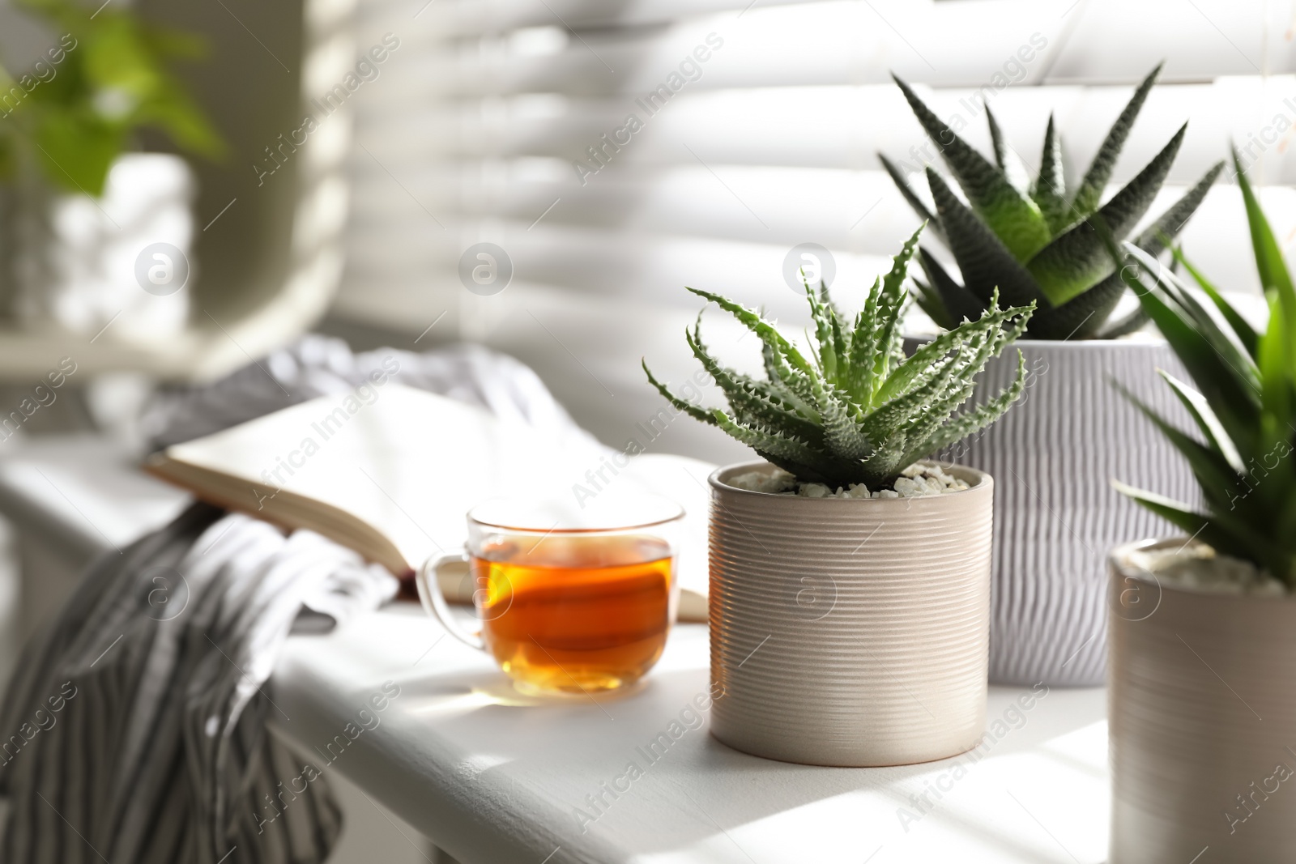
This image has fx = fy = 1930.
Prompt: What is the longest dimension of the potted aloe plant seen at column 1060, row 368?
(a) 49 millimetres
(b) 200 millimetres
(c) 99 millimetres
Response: b

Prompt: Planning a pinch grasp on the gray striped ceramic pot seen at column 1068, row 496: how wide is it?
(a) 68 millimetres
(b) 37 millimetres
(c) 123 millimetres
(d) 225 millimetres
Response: c

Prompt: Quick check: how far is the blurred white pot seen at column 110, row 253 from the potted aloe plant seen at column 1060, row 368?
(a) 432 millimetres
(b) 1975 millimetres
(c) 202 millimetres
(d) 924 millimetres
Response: d

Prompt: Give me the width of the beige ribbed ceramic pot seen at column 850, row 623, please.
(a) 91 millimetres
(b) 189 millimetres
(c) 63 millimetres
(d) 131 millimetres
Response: a

